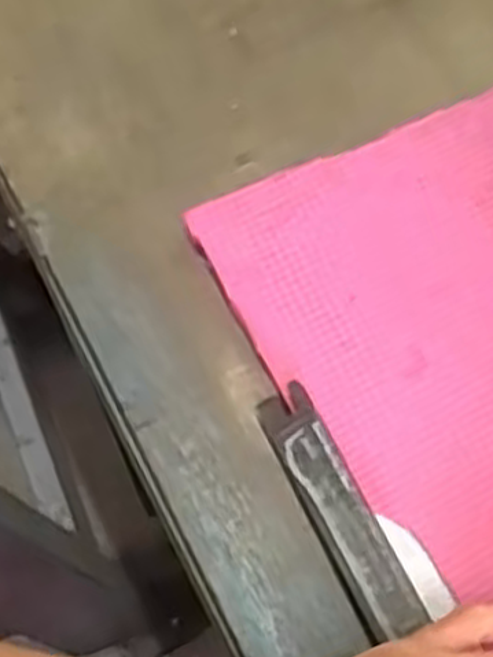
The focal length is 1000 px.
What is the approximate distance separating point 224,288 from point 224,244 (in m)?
0.019

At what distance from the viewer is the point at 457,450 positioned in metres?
0.381

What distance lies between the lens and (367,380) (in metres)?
0.396

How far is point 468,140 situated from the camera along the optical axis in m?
0.448

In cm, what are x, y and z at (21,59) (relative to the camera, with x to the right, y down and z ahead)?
(-9.8, -11.6, 47.7)

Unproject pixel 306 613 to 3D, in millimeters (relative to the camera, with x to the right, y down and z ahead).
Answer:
(23, 108, 366)

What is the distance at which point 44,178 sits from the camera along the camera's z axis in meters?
0.456

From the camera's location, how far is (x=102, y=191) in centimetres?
45.0

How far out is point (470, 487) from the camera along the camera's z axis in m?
0.374

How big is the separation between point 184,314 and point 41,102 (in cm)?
12.2

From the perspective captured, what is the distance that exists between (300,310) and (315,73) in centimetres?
12.6

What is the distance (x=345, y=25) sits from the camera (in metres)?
0.490

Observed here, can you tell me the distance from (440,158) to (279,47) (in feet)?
0.313

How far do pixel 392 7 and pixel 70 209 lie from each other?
0.598 feet

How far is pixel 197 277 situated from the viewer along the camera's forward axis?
0.428 metres

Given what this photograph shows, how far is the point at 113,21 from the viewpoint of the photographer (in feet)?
1.601

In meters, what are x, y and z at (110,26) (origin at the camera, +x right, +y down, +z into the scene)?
(-0.060, -0.133, 0.487)
